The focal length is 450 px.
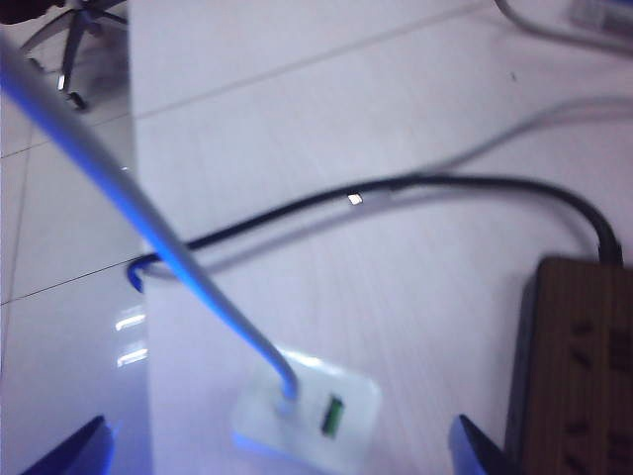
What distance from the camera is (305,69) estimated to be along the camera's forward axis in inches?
14.36

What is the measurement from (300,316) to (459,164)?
0.140 m

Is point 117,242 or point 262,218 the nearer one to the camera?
point 262,218

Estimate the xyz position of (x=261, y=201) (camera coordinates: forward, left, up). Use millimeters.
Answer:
(302, 41, 23)

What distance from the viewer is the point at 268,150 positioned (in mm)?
325

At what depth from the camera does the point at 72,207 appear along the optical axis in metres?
1.280

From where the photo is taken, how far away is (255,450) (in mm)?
219

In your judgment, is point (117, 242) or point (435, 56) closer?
point (435, 56)

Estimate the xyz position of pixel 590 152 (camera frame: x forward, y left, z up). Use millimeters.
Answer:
(276, -164, 51)

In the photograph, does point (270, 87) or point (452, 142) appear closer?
point (452, 142)

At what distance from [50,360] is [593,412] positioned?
3.810 ft

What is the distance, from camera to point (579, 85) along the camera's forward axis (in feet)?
1.005

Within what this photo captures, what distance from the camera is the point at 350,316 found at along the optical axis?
9.75 inches

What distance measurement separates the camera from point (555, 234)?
0.252m

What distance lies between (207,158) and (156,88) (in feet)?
0.340

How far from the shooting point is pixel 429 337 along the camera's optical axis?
0.766ft

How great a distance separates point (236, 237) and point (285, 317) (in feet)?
0.219
